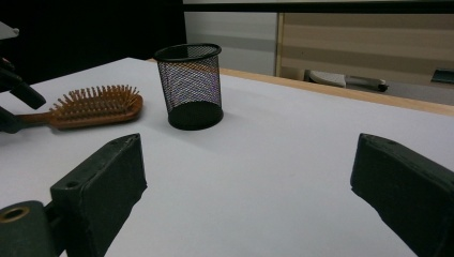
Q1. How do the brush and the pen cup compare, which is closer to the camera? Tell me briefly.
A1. The pen cup sits closer.

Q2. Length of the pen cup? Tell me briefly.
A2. I'd guess 12.7cm.

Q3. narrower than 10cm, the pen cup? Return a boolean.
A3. true

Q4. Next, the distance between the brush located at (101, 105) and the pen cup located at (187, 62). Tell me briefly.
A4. 17.4cm or so.

